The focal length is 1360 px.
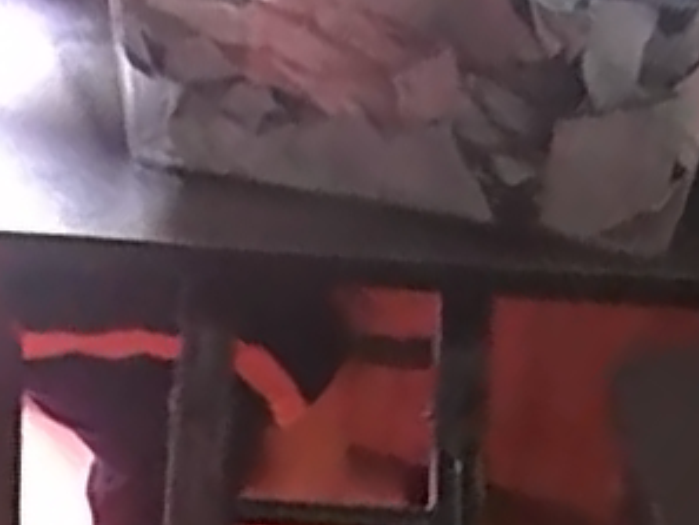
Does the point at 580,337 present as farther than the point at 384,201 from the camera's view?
Yes

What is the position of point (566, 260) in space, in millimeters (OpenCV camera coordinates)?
(93, -1, 585)

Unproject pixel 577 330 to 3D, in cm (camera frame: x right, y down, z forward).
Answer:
(23.0, 6.9, 138.2)

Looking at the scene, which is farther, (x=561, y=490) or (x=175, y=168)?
(x=561, y=490)

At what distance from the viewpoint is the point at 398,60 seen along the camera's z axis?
1.911 feet

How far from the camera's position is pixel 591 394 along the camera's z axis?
4.639ft

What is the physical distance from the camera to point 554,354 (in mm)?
1425

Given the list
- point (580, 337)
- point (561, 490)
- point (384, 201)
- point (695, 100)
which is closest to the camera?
point (695, 100)

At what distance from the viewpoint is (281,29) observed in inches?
23.19

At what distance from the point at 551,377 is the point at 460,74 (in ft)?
3.04

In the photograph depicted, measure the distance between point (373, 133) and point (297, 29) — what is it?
0.06 metres

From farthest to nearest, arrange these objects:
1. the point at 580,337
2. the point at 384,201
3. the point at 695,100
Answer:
the point at 580,337 > the point at 384,201 > the point at 695,100

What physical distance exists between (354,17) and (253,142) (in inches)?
3.26

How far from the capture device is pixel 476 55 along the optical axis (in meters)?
0.57

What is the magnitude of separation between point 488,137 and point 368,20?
7.3 centimetres

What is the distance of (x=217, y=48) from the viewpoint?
595 mm

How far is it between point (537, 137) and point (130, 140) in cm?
19.3

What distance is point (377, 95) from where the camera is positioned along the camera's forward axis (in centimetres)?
59.3

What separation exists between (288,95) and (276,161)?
3.4 cm

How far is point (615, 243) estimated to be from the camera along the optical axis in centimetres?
60.4

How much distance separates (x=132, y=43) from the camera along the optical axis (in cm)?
61.4

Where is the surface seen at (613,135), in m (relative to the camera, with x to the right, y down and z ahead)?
(0.112, -0.054, 0.577)

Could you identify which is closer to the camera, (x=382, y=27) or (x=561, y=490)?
(x=382, y=27)
